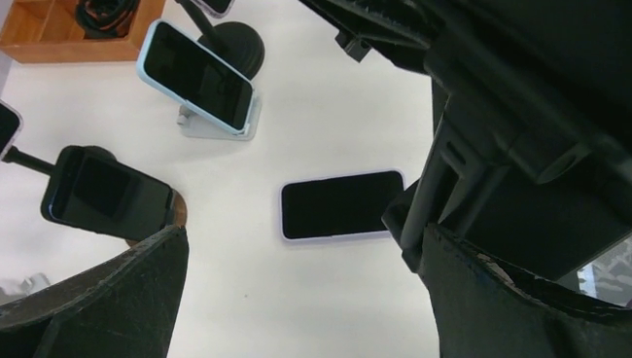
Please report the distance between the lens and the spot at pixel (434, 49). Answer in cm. 11.9
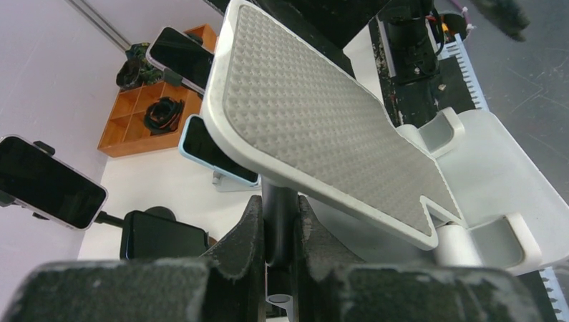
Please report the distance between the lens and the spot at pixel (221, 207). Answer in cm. 58.8
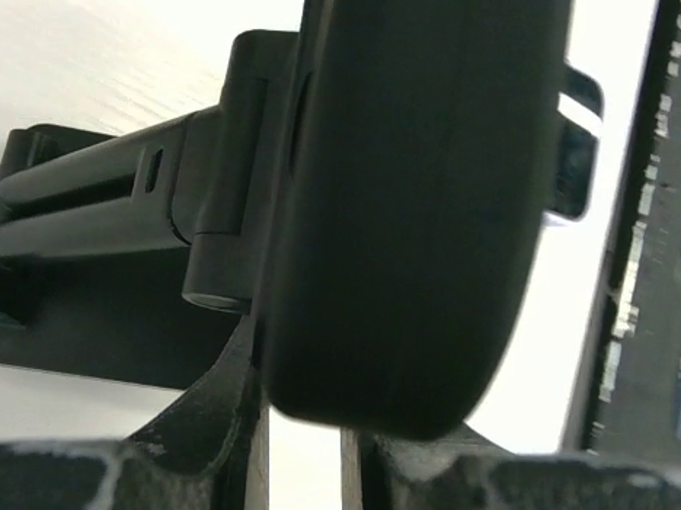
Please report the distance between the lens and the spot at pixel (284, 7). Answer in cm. 23.2
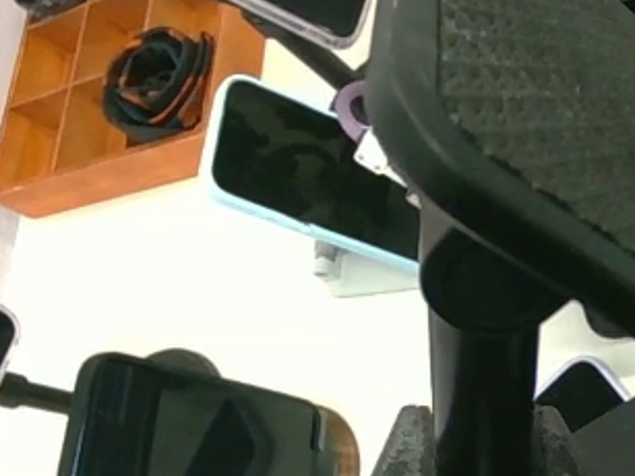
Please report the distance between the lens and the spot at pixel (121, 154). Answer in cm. 74.7
